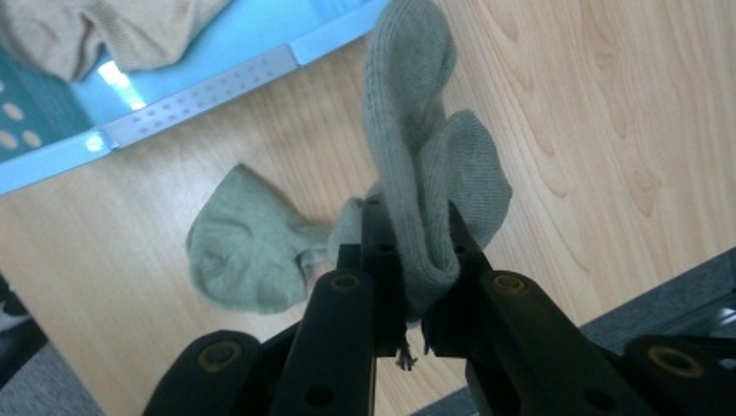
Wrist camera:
The z-distance from the camera to the blue basket @ (198,97) is 14.7 cm.
In camera coordinates, the surface at (342,75) has a depth of 23.4 cm.
The distance from the camera to the surface at (61,18) is 19.3 cm.
The Euclidean distance from the blue basket @ (198,97) to the surface at (52,231) measures 15.2 cm.
In this photo, of the surface at (52,231) and the surface at (474,331), the more distant one is the surface at (52,231).
The depth of the surface at (325,156) is 24.2 cm.
From the lens, the surface at (224,158) is about 23.1 cm away.
